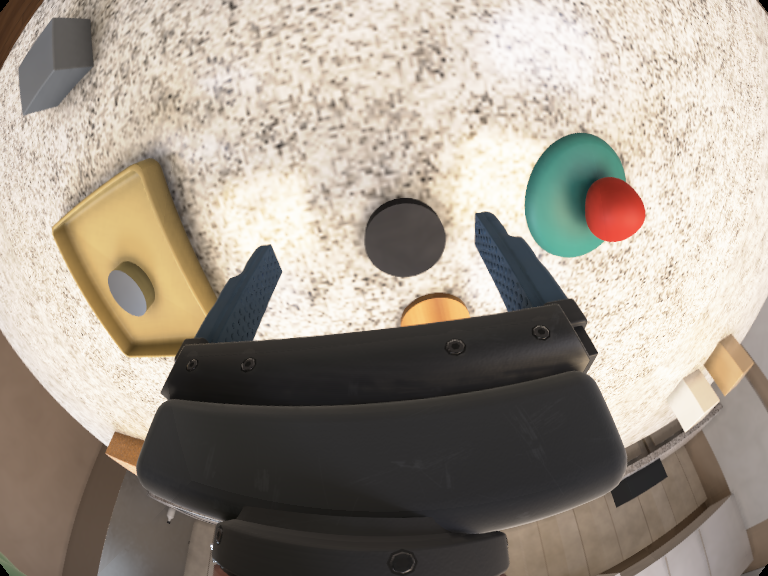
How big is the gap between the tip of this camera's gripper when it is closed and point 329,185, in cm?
7.2

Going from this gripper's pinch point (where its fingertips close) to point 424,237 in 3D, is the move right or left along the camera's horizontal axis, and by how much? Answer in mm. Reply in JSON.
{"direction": "right", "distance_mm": 36}

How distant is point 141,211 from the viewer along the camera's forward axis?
7.28 inches

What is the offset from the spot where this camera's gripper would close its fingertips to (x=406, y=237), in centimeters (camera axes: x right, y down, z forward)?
(2.3, -1.2, 5.2)

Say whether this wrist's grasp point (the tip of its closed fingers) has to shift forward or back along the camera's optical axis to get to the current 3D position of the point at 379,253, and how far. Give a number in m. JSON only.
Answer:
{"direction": "forward", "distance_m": 0.059}

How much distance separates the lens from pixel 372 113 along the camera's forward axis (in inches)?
6.46

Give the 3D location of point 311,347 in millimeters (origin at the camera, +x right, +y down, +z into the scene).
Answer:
(-18, 14, 67)

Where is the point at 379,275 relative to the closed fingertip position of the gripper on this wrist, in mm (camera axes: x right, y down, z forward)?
(3, 14, 87)

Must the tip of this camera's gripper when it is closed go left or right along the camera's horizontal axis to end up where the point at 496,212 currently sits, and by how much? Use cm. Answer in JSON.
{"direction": "right", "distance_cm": 9.5}

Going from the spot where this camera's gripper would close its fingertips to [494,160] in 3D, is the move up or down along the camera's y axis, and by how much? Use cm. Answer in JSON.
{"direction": "up", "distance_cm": 6.8}

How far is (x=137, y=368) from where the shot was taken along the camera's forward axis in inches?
12.65

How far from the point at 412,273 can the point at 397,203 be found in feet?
0.19

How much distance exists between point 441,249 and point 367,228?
5.7 cm

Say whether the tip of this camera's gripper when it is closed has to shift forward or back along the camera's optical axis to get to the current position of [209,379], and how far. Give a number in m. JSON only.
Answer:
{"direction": "back", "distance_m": 0.089}

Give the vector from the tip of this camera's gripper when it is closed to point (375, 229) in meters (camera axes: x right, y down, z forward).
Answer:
(0.000, -0.017, 0.048)

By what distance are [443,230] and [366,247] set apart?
57mm

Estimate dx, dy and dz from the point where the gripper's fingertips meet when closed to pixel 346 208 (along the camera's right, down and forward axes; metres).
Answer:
(-0.021, -0.034, 0.052)

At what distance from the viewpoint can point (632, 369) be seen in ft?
1.18

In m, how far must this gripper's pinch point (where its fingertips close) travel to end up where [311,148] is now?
0.09

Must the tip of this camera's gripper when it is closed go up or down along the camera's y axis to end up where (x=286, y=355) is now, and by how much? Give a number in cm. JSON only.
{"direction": "down", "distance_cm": 4.1}
